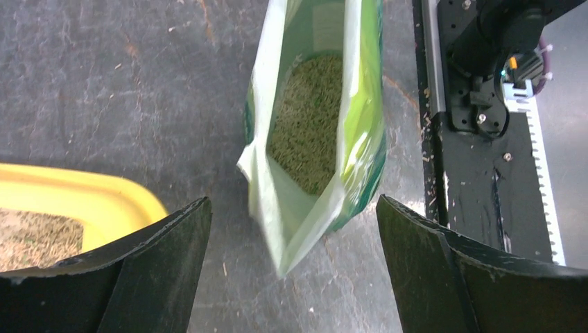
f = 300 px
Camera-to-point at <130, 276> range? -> 7.6 centimetres
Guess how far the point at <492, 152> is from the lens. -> 35.6 centimetres
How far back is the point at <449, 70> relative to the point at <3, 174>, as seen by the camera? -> 15.1 centimetres
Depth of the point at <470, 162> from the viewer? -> 35.3 centimetres
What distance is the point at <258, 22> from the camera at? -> 39.9 centimetres
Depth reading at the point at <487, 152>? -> 35.6 centimetres
